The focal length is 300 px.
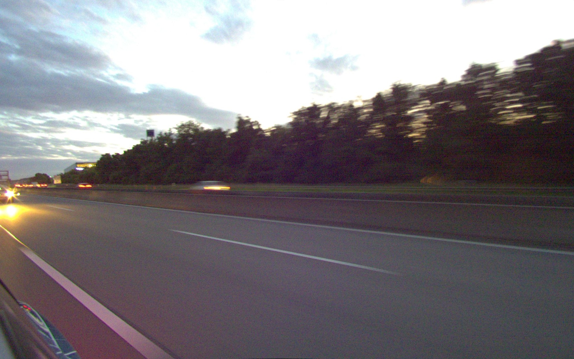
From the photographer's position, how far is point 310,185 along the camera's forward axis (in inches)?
1612

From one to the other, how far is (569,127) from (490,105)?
6964 millimetres

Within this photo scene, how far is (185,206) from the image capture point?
54.3 ft

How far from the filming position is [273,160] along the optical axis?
51.4 metres

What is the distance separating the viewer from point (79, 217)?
13488mm

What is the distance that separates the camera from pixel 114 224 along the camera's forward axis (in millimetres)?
10949

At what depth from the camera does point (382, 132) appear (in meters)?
37.0

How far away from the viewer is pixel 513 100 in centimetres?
2930

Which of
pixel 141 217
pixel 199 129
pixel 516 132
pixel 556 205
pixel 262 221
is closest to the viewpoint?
pixel 556 205

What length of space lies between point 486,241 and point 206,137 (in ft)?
215

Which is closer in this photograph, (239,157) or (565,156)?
(565,156)

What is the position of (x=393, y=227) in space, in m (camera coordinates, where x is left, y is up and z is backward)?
(-3.28, -1.39, -8.80)

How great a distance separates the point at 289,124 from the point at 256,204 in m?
34.8

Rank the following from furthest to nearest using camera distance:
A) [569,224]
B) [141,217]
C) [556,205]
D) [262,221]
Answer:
[141,217], [262,221], [556,205], [569,224]

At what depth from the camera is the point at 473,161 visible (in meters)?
29.3

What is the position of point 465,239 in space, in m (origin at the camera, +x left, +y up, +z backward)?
(-4.51, -1.46, -7.35)

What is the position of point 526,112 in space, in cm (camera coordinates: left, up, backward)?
(-2203, 580, -2687)

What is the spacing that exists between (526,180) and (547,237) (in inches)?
996

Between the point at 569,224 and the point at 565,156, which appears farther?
the point at 565,156

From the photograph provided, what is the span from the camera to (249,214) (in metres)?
13.0

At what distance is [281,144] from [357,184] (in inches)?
800

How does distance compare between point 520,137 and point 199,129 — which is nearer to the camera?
point 520,137

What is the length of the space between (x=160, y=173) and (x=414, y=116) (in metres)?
62.4
